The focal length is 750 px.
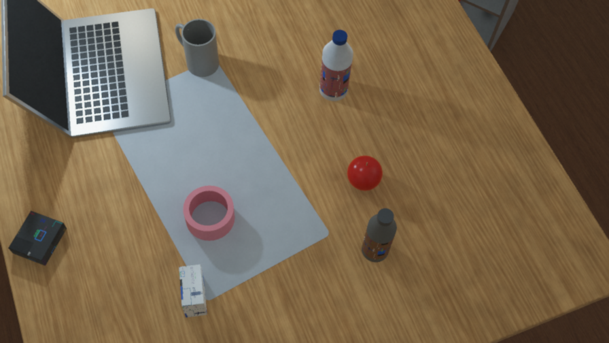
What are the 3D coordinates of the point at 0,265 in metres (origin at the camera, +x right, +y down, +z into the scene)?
(-0.888, 0.273, 2.177)

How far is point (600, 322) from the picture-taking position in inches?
85.00

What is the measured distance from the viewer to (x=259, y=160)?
1.575m

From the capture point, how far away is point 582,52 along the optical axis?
2.618 meters

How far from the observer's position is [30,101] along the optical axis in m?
1.476

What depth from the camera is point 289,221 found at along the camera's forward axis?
59.53 inches

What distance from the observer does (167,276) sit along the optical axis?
144.8cm

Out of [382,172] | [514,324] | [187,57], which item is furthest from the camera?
[187,57]

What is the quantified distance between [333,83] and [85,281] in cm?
64.7

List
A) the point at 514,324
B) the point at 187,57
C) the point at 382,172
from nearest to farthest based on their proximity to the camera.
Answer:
the point at 514,324, the point at 382,172, the point at 187,57

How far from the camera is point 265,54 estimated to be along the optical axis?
5.602 ft

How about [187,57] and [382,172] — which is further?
[187,57]

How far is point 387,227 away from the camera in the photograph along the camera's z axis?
1361 millimetres

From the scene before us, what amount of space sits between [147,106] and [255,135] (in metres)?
0.243

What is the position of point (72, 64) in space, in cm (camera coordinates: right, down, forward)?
(-51.6, -23.8, 165.9)

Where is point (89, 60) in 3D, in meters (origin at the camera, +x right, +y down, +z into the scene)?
(-0.480, -0.248, 1.666)

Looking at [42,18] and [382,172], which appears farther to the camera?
[42,18]

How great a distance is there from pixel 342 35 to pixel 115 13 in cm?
57.3

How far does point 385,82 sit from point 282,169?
12.73 inches

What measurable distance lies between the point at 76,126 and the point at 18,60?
18.1 centimetres

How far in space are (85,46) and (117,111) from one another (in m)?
0.193

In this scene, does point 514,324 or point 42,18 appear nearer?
point 514,324

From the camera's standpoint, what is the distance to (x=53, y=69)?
159.9cm
